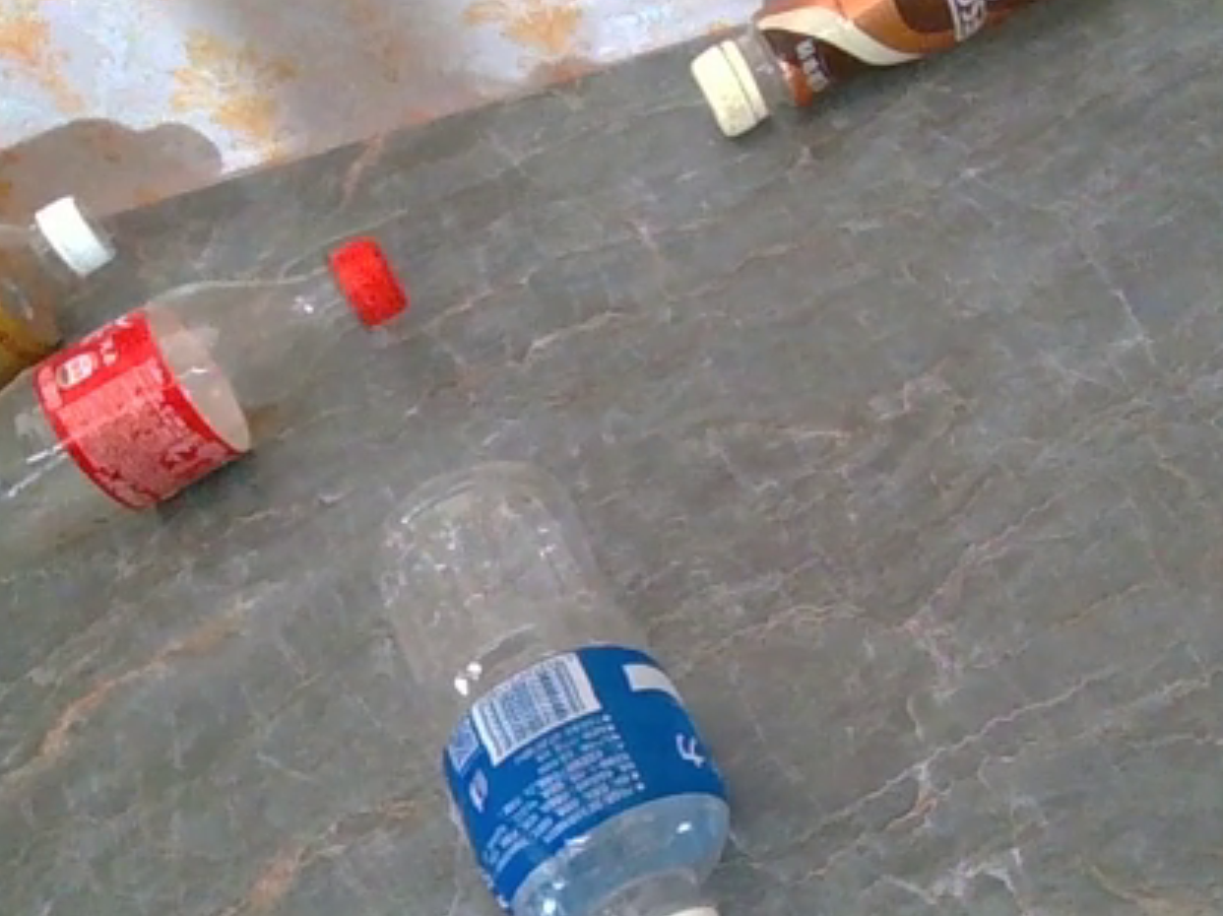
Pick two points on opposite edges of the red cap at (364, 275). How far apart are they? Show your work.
Real span: about 3.0 cm
Edges: (345, 244), (389, 317)
Span in the image = sqrt((389 - 345)^2 + (317 - 244)^2) = 85 px
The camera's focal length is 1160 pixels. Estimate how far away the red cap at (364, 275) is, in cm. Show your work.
Distance from the camera = focal length * real span / span in the image = 1160 * 3.0 / 85 = 40.9 cm
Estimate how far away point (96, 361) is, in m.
0.395
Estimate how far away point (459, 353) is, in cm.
43.8
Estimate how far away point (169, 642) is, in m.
0.408
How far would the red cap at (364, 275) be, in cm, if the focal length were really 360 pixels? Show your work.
Distance from the camera = focal length * real span / span in the image = 360 * 3.0 / 85 = 12.7 cm
